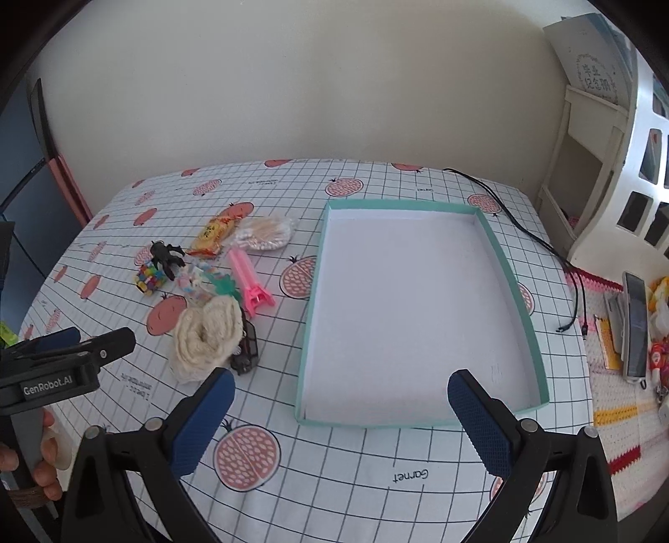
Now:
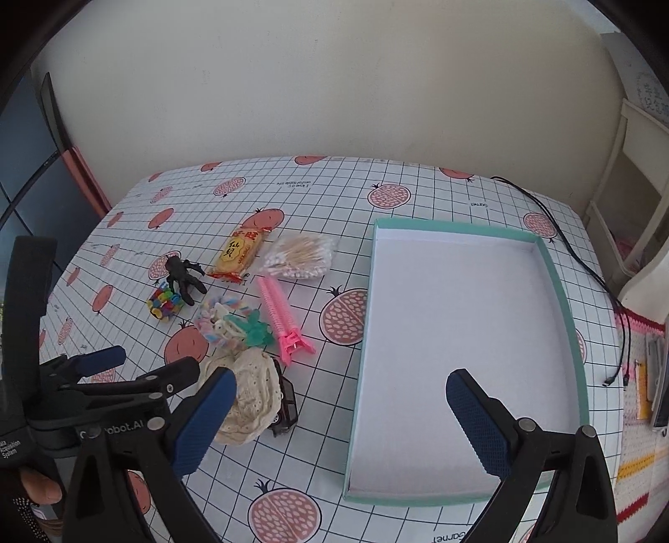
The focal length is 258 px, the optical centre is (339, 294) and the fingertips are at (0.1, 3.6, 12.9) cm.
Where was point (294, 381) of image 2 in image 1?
[256, 326]
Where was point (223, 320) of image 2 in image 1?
[199, 279]
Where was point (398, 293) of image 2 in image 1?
[346, 257]
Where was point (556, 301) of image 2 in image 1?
[497, 261]
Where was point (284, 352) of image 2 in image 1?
[249, 303]
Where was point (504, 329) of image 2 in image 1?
[445, 285]
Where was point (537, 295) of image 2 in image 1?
[478, 257]
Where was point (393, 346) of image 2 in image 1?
[341, 297]
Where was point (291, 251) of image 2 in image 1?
[257, 227]
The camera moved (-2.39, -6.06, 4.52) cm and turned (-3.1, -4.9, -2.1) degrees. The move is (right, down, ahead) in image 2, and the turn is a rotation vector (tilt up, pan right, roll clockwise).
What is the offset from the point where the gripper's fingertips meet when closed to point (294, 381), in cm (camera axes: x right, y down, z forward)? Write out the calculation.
Match in image 1: (256, 326)
Lens distortion: small
Without the rotation = (256, 326) rotated by (3.1, 4.9, 2.1) degrees = (279, 309)
Shift in y = 309 - 381 = -72 px
Pixels from centre = 309 - 294 = 15 px
Depth = (focal length * move down - pixels from centre * move ahead) / shift = (258 * (-6.06) - 15 * 4.52) / (-72) = (-1563.48 - 67.8) / (-72) = -1631.28 / (-72) = 22.7 cm
Right of the camera: about -4.1 cm
Down from the camera: about 8.0 cm
From the fingertips = (right, down, depth) - fingertips = (-4.1, 8.0, 22.7) - (0.1, 3.6, 12.9) = (-4.2, 4.4, 9.8) cm
Is that point where the fingertips would close? no
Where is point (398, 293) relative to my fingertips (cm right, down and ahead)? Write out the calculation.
Match in image 1: (346, 257)
Lens distortion: small
Without the rotation = (346, 257) rotated by (3.1, 4.9, 2.1) degrees = (370, 243)
Shift in y = 243 - 293 = -50 px
Pixels from centre = 243 - 294 = -51 px
Depth = (focal length * move down - pixels from centre * move ahead) / shift = (258 * (-6.06) - (-51) * 4.52) / (-50) = (-1563.48 - (-230.52)) / (-50) = -1332.96 / (-50) = 26.7 cm
Right of the camera: about 6.3 cm
Down from the camera: about 0.0 cm
From the fingertips = (right, down, depth) - fingertips = (6.3, 0.0, 26.7) - (0.1, 3.6, 12.9) = (6.2, -3.6, 13.8) cm
Is that point where the fingertips would close? no
